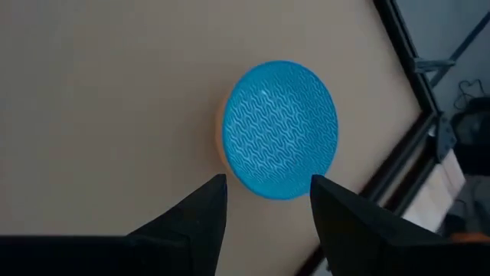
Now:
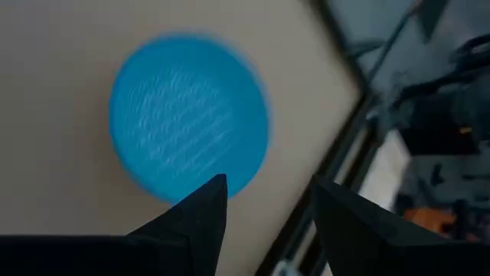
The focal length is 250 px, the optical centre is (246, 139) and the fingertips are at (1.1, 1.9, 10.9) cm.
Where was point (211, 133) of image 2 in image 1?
[284, 138]
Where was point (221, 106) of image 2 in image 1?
[297, 117]
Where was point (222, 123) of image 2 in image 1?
[294, 132]
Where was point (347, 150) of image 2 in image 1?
[403, 165]
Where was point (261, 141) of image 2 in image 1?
[326, 150]
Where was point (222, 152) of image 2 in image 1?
[293, 156]
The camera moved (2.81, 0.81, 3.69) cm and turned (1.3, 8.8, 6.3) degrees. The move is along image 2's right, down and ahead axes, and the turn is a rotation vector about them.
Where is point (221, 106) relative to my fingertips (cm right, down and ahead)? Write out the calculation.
Match in image 1: (297, 117)
Lens distortion: small
With the camera's turn undone = (297, 117) rotated by (-1.3, -8.8, -6.3) degrees = (256, 120)
Disparity in x = 256 - 221 = 35 px
Pixels from centre = 256 - 246 = 10 px
Depth = (focal length * move right - pixels from centre * move ahead) / disparity = (250 * 2.81 - 10 * 3.69) / 35 = (702.5 - 36.9) / 35 = 665.6 / 35 = 19.0 cm
Right of the camera = (x - centre x) * depth / focal length = (221 - 246) * 19.0 / 250 = -1.9 cm
Down from the camera = (y - centre y) * depth / focal length = (106 - 139) * 19.0 / 250 = -2.5 cm
Offset = (right, down, depth) - fingertips = (-1.9, -2.5, 19.0) - (1.1, 1.9, 10.9) = (-3.0, -4.4, 8.1) cm
Between the fingers? no
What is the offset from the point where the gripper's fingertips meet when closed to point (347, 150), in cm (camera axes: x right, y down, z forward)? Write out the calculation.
Match in image 1: (403, 165)
Lens distortion: small
With the camera's turn undone = (403, 165) rotated by (-1.3, -8.8, -6.3) degrees = (356, 154)
Disparity in x = 356 - 347 = 9 px, too small to triangulate
Estimated depth ≈ 33.8 cm
Right of the camera = (x - centre x) * depth / focal length = (347 - 246) * 33.8 / 250 = 13.7 cm
Down from the camera = (y - centre y) * depth / focal length = (150 - 139) * 33.8 / 250 = 1.5 cm
Offset = (right, down, depth) - fingertips = (13.7, 1.5, 33.8) - (1.1, 1.9, 10.9) = (12.6, -0.4, 22.9) cm
Between the fingers? no
